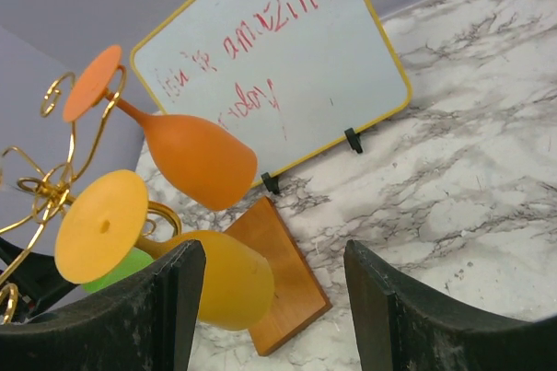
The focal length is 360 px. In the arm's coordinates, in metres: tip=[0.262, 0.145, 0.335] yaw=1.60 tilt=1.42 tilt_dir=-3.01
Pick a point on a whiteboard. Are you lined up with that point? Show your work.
Whiteboard: at (293, 63)
Going straight down, the gripper lands at: (445, 344)
Gap right in the picture ≈ -0.094 m
Gap up in the picture ≈ 0.365 m
Picture right, in the arm's axes = (cos(yaw), sin(yaw)) = (cos(1.60), sin(1.60)) = (-0.029, 1.000)
Picture up, in the arm's axes = (-sin(yaw), cos(yaw)) = (-1.000, -0.029)
Move = gap right × picture right + gap up × picture up = -0.094 × (-0.029, 1.000) + 0.365 × (-1.000, -0.029) = (-0.362, -0.105) m
New position = tip + move = (0.262, 0.145) + (-0.362, -0.105) = (-0.100, 0.040) m
Length of the move = √((-0.362)² + (-0.105)²) = 0.377 m
Lined up (within 0.02 m)? 0.377 ≥ 0.02, so no
